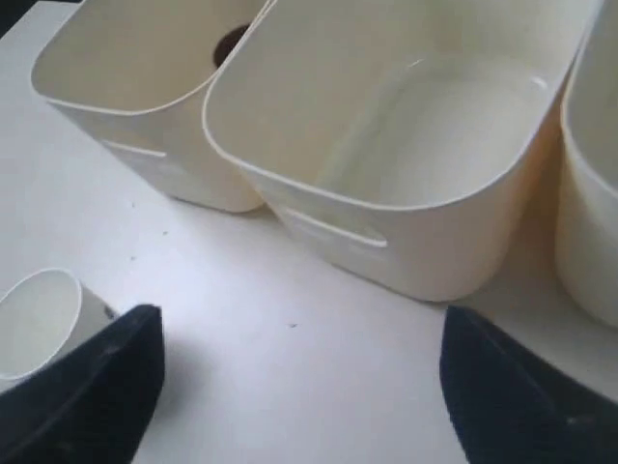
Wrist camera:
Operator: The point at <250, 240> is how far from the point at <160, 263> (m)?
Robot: 0.084 m.
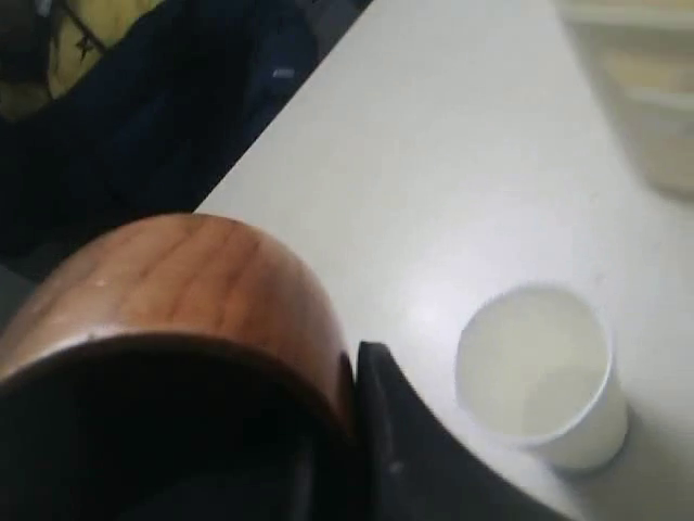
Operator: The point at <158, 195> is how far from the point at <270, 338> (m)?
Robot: 0.943 m.
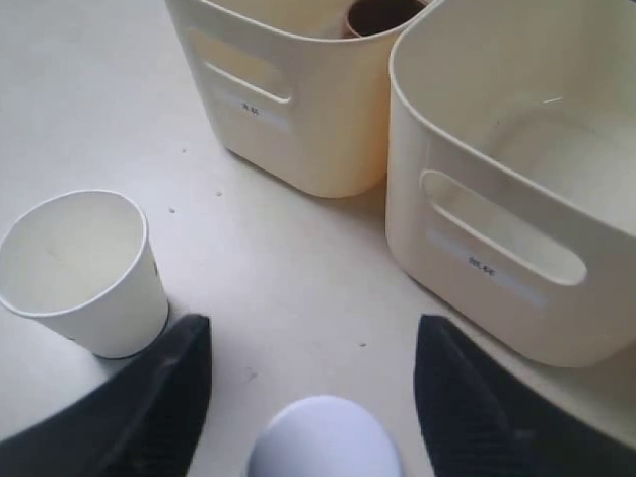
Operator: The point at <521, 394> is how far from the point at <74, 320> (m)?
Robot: 0.215 m.
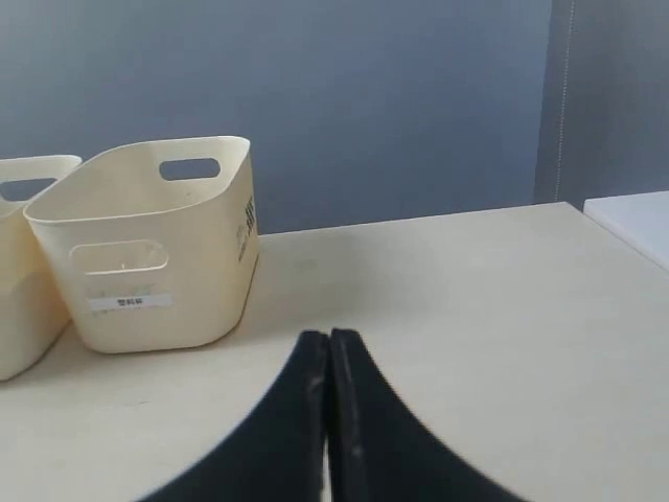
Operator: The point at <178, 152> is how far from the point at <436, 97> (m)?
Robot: 0.489 m.
